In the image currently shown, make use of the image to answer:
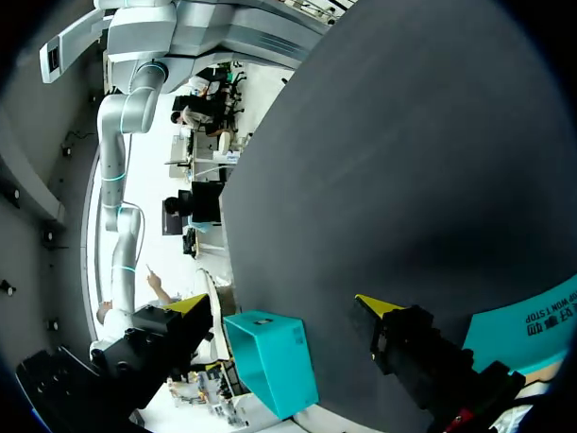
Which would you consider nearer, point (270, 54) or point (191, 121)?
point (270, 54)

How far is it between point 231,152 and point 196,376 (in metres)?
3.604

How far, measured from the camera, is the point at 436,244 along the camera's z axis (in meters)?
0.220

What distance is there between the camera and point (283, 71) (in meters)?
1.957

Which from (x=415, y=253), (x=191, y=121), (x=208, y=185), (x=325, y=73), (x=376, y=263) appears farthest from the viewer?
(x=191, y=121)

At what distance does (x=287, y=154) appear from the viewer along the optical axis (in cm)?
52.6

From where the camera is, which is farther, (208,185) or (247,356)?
(208,185)

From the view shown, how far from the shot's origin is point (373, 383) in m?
0.276

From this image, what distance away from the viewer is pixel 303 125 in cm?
46.1

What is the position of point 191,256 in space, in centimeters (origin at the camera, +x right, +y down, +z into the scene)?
(-155.6, 63.6, 288.4)

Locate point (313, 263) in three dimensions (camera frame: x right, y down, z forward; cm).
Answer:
(5.9, 10.7, 44.7)

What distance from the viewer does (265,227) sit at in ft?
2.125

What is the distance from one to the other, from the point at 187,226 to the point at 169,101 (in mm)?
3045

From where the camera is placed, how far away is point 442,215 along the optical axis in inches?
8.37

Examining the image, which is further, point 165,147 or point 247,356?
point 165,147

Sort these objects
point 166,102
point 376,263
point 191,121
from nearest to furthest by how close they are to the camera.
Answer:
1. point 376,263
2. point 191,121
3. point 166,102

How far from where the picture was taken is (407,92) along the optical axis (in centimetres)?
23.1

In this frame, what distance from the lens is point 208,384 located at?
214.4 centimetres

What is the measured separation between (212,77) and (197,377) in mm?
5105

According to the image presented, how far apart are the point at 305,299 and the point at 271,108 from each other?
593mm

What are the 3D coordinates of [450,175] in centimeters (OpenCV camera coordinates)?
(21.8, -5.7, 19.8)

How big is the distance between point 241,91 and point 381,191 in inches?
151.82

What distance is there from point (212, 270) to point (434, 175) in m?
3.268
